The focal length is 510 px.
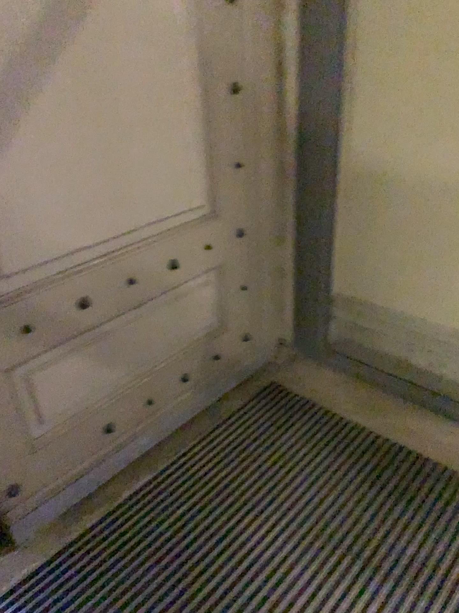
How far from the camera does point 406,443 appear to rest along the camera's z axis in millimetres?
1918

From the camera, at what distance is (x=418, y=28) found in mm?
1803

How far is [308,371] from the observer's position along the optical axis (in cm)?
236

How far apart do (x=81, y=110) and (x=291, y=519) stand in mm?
1405

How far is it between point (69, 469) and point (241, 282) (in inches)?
37.7

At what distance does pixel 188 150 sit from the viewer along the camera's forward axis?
1717mm

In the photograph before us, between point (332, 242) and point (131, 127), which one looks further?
point (332, 242)

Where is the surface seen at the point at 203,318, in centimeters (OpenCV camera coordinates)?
(-10, 7, 203)

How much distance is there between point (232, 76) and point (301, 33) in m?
0.31

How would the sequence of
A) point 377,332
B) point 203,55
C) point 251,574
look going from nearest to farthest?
point 251,574
point 203,55
point 377,332

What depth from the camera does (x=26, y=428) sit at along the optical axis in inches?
61.3

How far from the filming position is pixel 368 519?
1641mm

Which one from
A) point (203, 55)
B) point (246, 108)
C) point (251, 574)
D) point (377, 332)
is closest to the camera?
point (251, 574)

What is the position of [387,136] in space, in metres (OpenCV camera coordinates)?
(0.64, -0.66, 2.04)

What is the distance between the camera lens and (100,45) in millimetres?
1364

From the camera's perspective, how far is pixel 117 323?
171 centimetres

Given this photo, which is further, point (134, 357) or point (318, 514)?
point (134, 357)

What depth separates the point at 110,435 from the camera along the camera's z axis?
1.82 meters

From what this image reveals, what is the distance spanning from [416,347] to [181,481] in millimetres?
1191

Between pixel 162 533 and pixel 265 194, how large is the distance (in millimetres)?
1284

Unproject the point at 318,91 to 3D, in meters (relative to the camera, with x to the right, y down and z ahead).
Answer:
(0.34, -0.80, 1.94)

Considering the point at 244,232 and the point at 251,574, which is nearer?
the point at 251,574

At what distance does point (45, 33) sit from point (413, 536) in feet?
5.78
